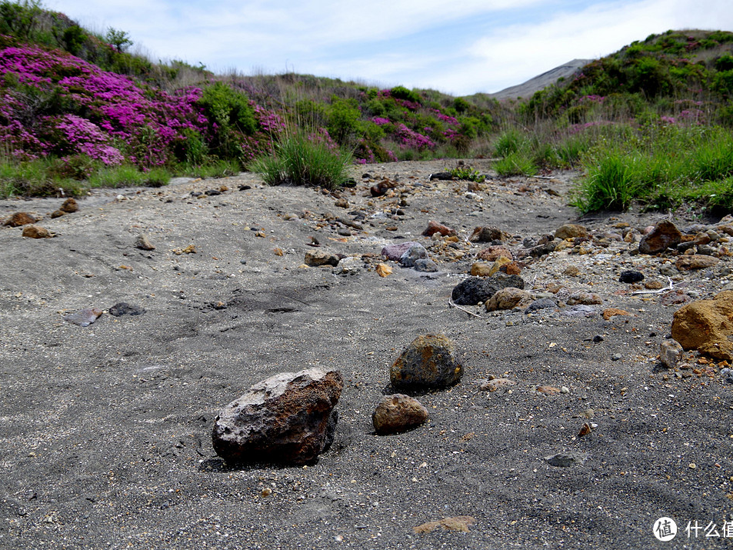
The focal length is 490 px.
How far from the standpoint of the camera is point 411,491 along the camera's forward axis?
1.42 metres

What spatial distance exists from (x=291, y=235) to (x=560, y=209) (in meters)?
4.04

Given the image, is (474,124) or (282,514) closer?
(282,514)

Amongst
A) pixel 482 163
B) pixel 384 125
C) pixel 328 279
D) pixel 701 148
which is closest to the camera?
pixel 328 279

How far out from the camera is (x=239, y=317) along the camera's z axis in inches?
127

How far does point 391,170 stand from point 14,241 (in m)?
7.27

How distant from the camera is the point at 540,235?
5.42 m

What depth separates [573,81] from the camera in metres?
17.9

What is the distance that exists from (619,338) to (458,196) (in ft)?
17.3

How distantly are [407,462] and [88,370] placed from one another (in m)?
1.73

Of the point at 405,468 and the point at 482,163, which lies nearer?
the point at 405,468

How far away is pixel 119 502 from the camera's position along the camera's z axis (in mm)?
1447

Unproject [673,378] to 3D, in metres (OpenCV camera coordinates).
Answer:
(1.14, 0.39, 1.81)

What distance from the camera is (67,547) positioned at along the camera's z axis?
126cm

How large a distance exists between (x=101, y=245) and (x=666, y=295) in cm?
417

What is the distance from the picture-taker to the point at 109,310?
10.3ft

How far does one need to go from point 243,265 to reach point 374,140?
1077cm

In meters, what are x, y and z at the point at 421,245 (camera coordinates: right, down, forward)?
(0.55, -0.30, 4.87)

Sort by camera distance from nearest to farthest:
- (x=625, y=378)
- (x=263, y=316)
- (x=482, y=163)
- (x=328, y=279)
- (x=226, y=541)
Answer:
(x=226, y=541), (x=625, y=378), (x=263, y=316), (x=328, y=279), (x=482, y=163)

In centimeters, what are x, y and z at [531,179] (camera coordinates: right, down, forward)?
(311, -179, 910)

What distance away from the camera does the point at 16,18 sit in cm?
1116

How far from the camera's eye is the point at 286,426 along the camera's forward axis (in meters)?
1.59

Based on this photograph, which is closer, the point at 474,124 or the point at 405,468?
the point at 405,468
